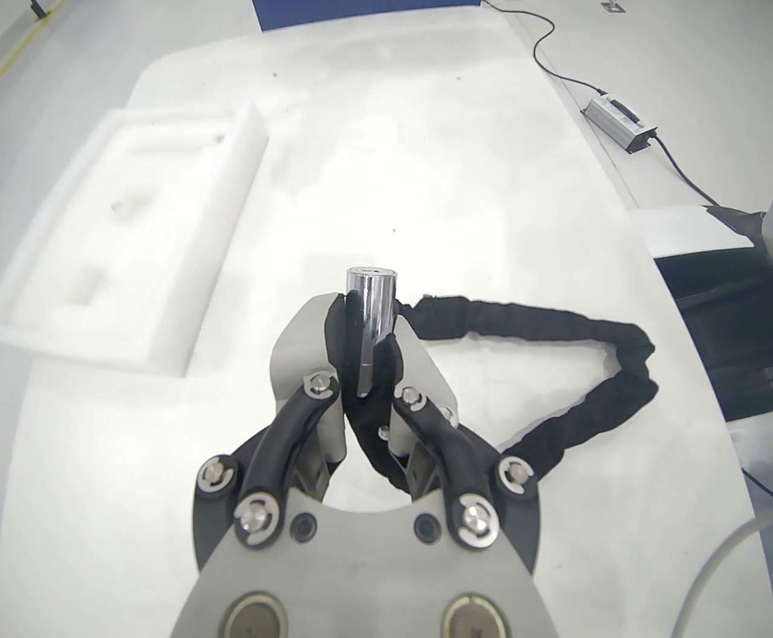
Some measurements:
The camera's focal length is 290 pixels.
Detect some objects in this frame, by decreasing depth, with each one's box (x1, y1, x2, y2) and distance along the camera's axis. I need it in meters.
1. silver power adapter: [582, 94, 656, 153], 1.043 m
2. white foam tray: [0, 102, 268, 375], 0.248 m

